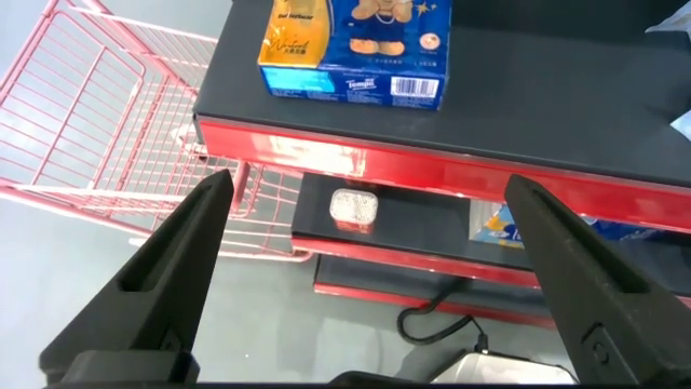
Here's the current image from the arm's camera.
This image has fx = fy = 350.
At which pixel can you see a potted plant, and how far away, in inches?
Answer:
No potted plant in view.
How much distance separates the camera from pixel (593, 163)? No need to be exact.
Answer:
Around 12 inches.
What's the range from the camera to the blue box at (356, 43)? No need to be exact.
Answer:
Around 12 inches.
